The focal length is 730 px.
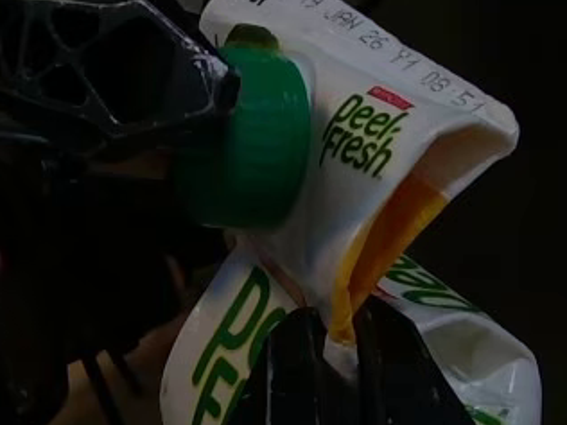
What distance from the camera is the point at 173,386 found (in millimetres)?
139

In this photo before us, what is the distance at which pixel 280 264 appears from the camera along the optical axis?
0.113 meters

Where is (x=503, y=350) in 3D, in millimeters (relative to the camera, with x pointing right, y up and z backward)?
(33, -21, -110)

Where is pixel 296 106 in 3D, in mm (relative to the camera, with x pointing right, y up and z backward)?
(2, 16, -106)

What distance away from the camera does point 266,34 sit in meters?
0.118

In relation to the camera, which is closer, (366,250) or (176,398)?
(366,250)

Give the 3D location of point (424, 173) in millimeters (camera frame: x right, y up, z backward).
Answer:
(19, 5, -97)

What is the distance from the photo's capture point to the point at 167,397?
5.49 inches

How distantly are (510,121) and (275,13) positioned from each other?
45 millimetres

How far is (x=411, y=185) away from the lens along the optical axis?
9.7cm

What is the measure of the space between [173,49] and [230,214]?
2.7 cm

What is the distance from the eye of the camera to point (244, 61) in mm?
108

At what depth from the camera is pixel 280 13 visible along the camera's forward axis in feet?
0.397

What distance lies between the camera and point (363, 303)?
0.097m

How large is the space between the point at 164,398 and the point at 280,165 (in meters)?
0.059

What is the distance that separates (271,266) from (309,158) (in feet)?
0.068

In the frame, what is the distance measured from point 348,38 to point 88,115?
44 mm

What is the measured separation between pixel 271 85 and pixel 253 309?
3.8 centimetres

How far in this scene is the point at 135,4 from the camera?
0.113 meters

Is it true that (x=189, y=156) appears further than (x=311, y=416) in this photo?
Yes
